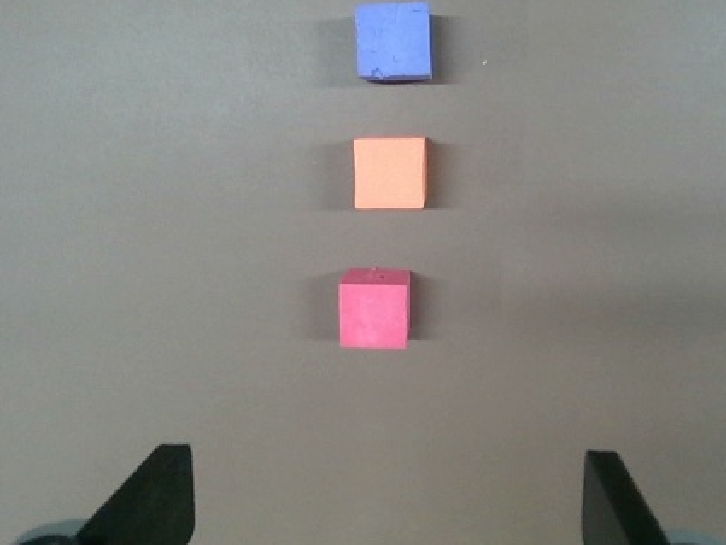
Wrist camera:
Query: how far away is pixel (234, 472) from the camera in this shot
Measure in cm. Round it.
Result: 71
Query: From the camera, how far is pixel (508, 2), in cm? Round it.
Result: 58
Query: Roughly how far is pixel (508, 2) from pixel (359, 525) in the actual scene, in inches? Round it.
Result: 21
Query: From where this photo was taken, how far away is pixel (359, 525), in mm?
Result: 709
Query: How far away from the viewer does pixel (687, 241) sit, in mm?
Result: 604
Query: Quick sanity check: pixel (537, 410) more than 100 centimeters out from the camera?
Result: No
